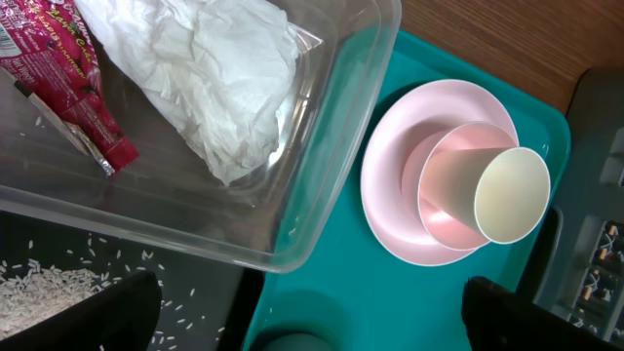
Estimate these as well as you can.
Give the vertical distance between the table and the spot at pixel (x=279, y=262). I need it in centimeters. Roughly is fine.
10 centimetres
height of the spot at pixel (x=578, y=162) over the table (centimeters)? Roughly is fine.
3 centimetres
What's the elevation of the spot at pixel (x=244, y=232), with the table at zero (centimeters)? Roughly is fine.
0 centimetres
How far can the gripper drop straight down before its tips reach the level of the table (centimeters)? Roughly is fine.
20 centimetres
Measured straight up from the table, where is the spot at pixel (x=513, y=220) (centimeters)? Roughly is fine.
9 centimetres
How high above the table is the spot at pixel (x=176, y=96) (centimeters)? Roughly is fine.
4 centimetres
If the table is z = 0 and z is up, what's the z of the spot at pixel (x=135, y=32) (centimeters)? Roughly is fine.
4 centimetres
